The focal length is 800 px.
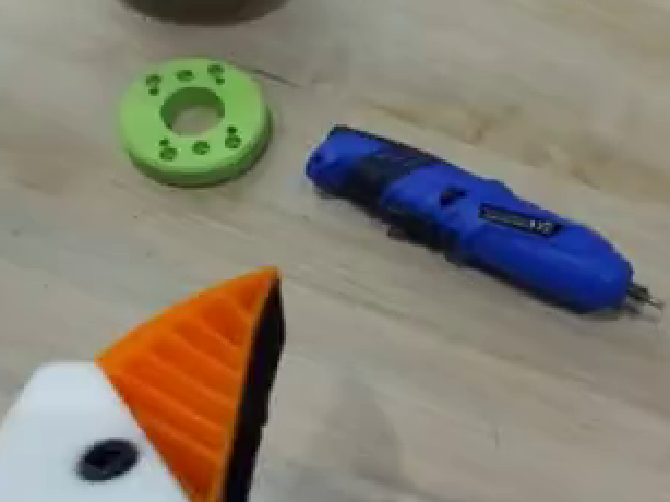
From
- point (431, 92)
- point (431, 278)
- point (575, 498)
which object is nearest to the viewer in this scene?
point (575, 498)

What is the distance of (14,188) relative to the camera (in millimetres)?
517

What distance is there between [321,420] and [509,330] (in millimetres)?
120

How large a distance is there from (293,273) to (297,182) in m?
0.064

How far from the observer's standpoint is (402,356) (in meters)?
0.460

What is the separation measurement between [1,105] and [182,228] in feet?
0.486

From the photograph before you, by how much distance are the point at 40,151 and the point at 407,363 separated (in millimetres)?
263

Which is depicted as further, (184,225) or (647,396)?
(184,225)

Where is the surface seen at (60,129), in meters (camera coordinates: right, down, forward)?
(-0.169, -0.076, 0.536)

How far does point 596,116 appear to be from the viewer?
53.5 cm

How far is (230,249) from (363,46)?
179 millimetres

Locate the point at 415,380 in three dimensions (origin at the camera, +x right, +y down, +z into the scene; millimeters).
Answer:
(46, 74, 453)

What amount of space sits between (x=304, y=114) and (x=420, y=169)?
4.11 inches

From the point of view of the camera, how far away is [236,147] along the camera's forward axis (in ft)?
1.676

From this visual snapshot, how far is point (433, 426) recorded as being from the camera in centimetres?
44.1

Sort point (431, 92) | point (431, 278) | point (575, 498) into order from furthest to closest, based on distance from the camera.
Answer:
point (431, 92)
point (431, 278)
point (575, 498)

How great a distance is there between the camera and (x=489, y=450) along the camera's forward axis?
1.421ft

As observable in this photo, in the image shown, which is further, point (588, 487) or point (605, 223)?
point (605, 223)

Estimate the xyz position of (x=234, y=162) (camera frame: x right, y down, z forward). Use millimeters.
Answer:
(-59, -54, 503)

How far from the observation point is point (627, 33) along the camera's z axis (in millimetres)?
569

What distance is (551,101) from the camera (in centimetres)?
54.1

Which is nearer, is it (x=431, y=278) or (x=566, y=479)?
(x=566, y=479)

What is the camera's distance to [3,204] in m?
0.513
